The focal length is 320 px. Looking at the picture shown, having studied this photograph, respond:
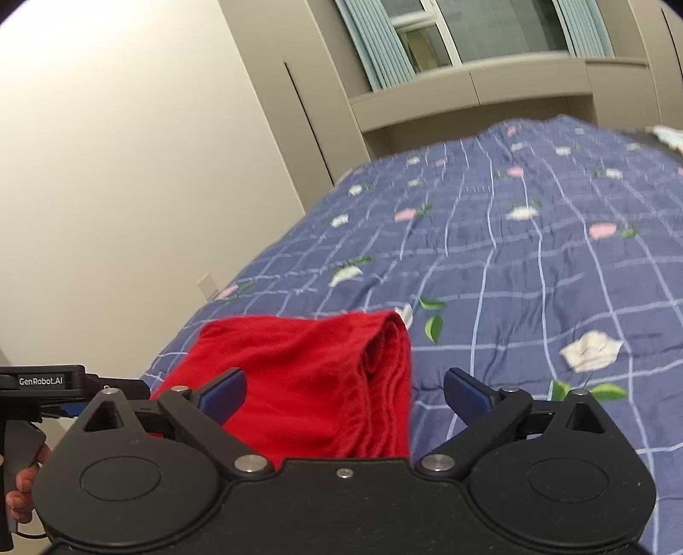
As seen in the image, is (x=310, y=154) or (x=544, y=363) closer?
(x=544, y=363)

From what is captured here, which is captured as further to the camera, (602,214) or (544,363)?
(602,214)

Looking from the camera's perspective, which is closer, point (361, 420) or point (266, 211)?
point (361, 420)

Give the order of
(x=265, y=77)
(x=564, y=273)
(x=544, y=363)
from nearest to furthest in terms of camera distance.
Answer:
(x=544, y=363) < (x=564, y=273) < (x=265, y=77)

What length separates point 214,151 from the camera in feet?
4.625

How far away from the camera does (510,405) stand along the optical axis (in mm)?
78

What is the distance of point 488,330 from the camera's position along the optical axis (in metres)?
0.264

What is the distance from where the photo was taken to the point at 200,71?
1.289 m

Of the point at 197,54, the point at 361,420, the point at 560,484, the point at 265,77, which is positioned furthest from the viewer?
the point at 265,77

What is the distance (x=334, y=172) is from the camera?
184.6cm

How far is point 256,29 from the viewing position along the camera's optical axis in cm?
139.8

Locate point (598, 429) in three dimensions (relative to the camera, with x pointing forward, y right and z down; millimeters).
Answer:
(61, 69, 37)

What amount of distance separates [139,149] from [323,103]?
3.460 ft

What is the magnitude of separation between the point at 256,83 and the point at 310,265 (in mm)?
1754

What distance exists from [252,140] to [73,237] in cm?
116.5

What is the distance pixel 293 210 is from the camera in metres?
1.961

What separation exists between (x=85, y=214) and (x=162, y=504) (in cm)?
128.1

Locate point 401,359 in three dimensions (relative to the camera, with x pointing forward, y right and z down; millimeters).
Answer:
(212, 38, 44)

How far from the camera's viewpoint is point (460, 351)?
25.6 cm

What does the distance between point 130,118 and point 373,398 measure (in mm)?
1478

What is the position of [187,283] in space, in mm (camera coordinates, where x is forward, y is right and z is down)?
(1264, -686, -46)

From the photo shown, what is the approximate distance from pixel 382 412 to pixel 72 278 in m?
1.181

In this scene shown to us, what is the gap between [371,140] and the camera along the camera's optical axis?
68.60 inches
